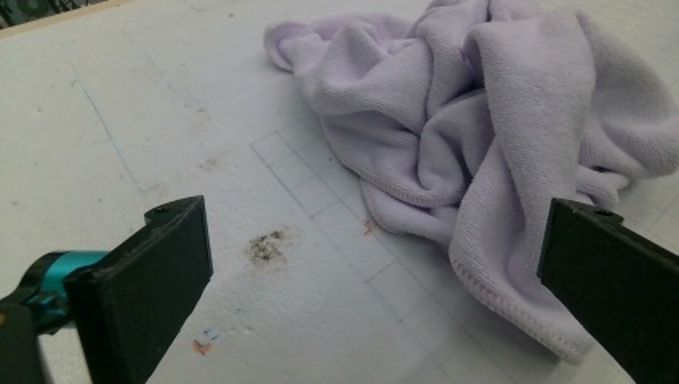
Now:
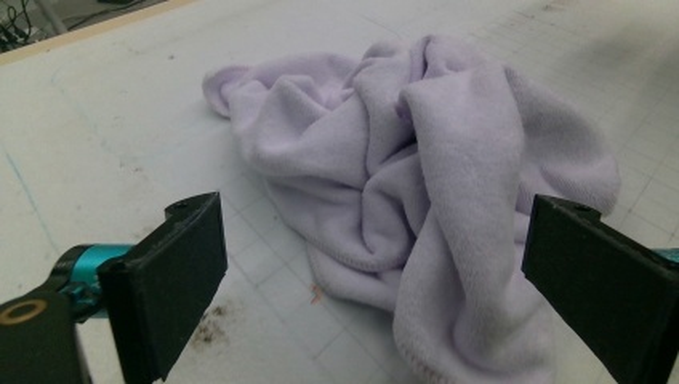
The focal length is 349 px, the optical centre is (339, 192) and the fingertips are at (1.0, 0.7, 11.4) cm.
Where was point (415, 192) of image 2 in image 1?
[476, 131]
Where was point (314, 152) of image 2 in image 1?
[379, 88]
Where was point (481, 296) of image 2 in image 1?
[542, 220]
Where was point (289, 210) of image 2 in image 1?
[345, 150]
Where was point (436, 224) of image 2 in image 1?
[499, 155]
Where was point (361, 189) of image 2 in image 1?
[419, 131]
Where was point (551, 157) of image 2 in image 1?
[615, 113]
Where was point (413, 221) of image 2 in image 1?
[471, 160]
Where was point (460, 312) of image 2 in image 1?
[516, 244]
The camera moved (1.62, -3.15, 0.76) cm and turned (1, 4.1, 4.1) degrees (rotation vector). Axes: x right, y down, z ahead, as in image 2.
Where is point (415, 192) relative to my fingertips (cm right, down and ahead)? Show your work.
Match in image 1: (476, 131)
Lens distortion: small
Without the rotation = (476, 131) rotated by (-1, -4.1, -4.1) degrees = (443, 130)
Shift in y = 130 − 192 = -62 px
Pixels from centre = 130 − 192 = -62 px
Depth = (focal length × move down − pixels from centre × move ahead) ÷ shift = (349 × (-3.15) − (-62) × 0.76) ÷ (-62) = (-1099.35 − (-47.12)) ÷ (-62) = -1052.23 ÷ (-62) = 17.0 cm
Right of the camera = (x − centre x) × depth ÷ focal length = (415 − 339) × 17.0 ÷ 349 = 3.7 cm
Down from the camera = (y − centre y) × depth ÷ focal length = (192 − 192) × 17.0 ÷ 349 = 0.0 cm
Offset = (right, down, depth) − fingertips = (3.7, 0.0, 17.0) − (1.0, 0.7, 11.4) = (2.7, -0.7, 5.6) cm
Is that point where the fingertips would close? no
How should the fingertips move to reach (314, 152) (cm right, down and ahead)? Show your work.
Match in image 1: (379, 88)
Lens distortion: small
Without the rotation = (379, 88) rotated by (-1, -4.1, -4.1) degrees = (347, 93)
Shift in y = 93 − 152 = -59 px
Pixels from centre = 93 − 192 = -99 px
Depth = (focal length × move down − pixels from centre × move ahead) ÷ shift = (349 × (-3.15) − (-99) × 0.76) ÷ (-59) = (-1099.35 − (-75.24)) ÷ (-59) = -1024.11 ÷ (-59) = 17.4 cm
Right of the camera = (x − centre x) × depth ÷ focal length = (314 − 339) × 17.4 ÷ 349 = -1.2 cm
Down from the camera = (y − centre y) × depth ÷ focal length = (152 − 192) × 17.4 ÷ 349 = -2.0 cm
Offset = (right, down, depth) − fingertips = (-1.2, -2.0, 17.4) − (1.0, 0.7, 11.4) = (-2.2, -2.7, 6.0) cm
Is that point where the fingertips would close? no
